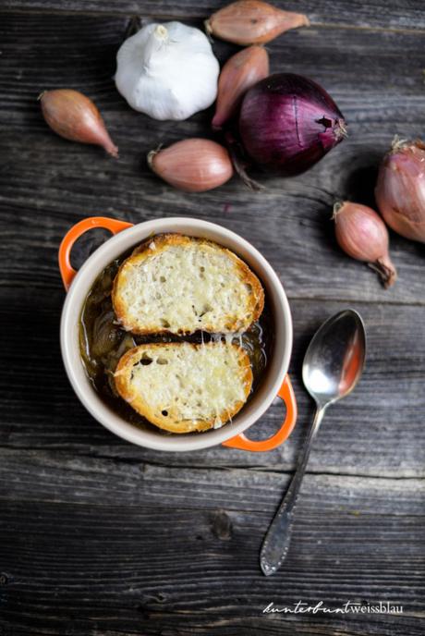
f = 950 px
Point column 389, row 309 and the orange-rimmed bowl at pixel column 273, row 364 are 122 millimetres apart.
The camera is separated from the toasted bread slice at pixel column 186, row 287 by 595 millimetres.
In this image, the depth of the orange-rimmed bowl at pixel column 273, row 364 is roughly 586 millimetres.
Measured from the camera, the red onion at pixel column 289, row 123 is 612 millimetres away.
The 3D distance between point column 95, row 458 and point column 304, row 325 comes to 171 millimetres.
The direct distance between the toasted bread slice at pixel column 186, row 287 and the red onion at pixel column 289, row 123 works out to 127 millimetres.
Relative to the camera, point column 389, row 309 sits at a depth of 666 millimetres.
